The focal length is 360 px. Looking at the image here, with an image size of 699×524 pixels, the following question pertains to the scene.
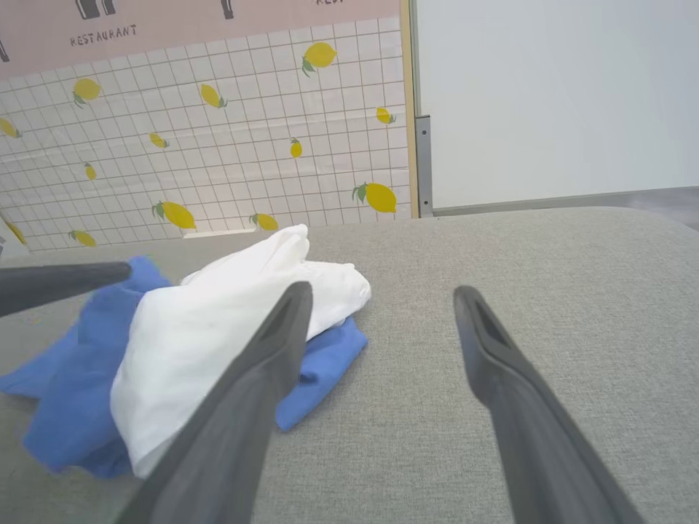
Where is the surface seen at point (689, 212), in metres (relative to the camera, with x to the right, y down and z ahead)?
(1.098, -0.159, 1.075)

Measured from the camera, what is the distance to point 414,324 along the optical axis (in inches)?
11.60

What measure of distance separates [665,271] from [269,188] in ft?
2.903

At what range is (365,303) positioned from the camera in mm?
327

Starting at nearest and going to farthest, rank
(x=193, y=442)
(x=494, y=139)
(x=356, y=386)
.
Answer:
(x=193, y=442), (x=356, y=386), (x=494, y=139)

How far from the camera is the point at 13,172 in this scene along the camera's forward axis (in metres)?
1.045

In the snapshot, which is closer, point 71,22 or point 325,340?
point 325,340

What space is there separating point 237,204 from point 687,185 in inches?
55.13

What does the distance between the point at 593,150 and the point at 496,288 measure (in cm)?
100.6

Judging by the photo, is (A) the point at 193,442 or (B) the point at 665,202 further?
(B) the point at 665,202

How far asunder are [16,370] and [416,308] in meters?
0.341

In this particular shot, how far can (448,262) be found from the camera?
36.9 cm

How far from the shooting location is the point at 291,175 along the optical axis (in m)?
0.978

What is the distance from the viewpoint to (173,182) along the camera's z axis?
3.344 feet

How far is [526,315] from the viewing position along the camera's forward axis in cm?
28.8

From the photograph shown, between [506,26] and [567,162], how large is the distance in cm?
43.9

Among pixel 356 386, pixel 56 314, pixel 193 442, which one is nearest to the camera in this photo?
pixel 193 442

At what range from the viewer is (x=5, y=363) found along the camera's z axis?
0.334 meters

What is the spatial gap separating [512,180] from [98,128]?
3.885ft

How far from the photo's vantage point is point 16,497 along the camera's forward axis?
227 millimetres

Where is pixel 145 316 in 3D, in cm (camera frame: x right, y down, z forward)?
(-10.8, 2.9, 19.8)

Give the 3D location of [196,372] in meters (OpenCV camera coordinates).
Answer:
(-0.081, 0.059, 0.195)

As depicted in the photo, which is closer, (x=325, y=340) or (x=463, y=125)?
(x=325, y=340)
